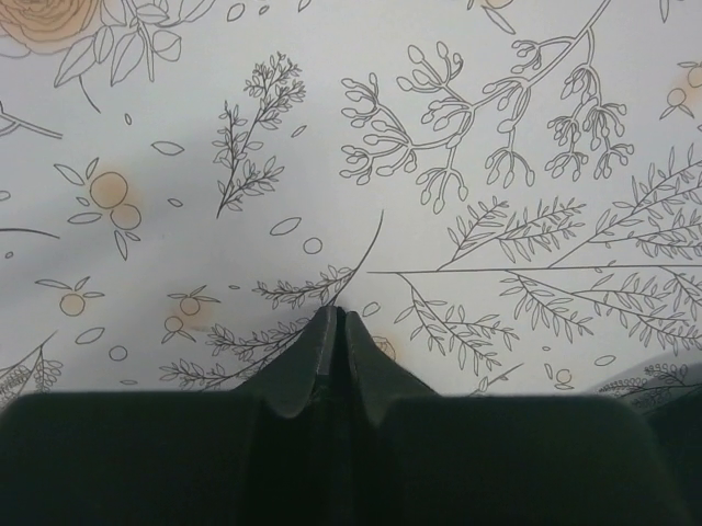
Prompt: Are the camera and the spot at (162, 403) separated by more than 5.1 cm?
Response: No

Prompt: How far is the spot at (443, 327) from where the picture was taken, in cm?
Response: 15.5 cm

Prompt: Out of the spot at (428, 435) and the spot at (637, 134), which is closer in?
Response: The spot at (428, 435)

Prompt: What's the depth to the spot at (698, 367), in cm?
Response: 16.3 cm

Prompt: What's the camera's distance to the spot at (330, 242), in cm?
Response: 14.7 cm

